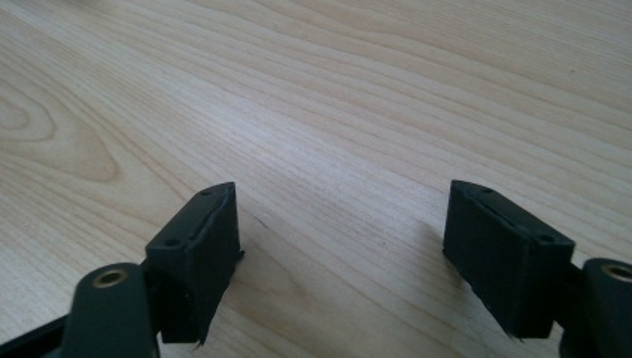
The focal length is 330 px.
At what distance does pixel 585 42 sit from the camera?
0.516 ft

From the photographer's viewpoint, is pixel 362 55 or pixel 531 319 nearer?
pixel 531 319

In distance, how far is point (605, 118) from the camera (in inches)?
5.25

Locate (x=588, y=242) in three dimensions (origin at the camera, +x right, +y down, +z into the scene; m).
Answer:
(0.091, 0.021, 0.108)

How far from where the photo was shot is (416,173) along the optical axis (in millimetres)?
121

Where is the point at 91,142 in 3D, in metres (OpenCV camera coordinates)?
(-0.088, -0.014, 0.127)

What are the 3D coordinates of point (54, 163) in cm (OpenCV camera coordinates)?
(-9.9, -0.6, 12.2)

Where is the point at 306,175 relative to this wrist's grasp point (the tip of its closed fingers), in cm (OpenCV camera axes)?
(-1.2, -0.8, 0.8)

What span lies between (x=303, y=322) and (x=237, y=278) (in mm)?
25

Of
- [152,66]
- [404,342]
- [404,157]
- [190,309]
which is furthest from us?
[152,66]

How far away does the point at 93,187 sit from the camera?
117 mm

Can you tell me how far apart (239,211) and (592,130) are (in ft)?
0.470

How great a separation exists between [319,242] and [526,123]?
9.9 cm

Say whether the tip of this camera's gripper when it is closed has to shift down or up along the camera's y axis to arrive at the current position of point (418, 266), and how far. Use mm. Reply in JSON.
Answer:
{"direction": "down", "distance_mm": 21}

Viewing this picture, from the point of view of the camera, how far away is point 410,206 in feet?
0.374

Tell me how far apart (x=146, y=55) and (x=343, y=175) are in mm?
111

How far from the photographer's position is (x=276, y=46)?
0.156 metres

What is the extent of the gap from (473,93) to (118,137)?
14.9cm

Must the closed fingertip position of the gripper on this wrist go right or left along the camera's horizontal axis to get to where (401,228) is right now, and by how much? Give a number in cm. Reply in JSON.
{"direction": "right", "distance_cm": 2.0}

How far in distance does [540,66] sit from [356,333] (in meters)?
0.145

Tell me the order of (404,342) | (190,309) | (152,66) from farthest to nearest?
(152,66) → (404,342) → (190,309)

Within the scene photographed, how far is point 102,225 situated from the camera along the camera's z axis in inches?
4.33

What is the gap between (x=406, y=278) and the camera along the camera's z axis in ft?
0.334

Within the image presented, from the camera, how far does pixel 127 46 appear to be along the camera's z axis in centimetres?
15.6

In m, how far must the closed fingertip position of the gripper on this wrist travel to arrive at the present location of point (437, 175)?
0.038

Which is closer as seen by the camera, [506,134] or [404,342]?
[404,342]

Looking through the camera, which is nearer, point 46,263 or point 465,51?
point 46,263
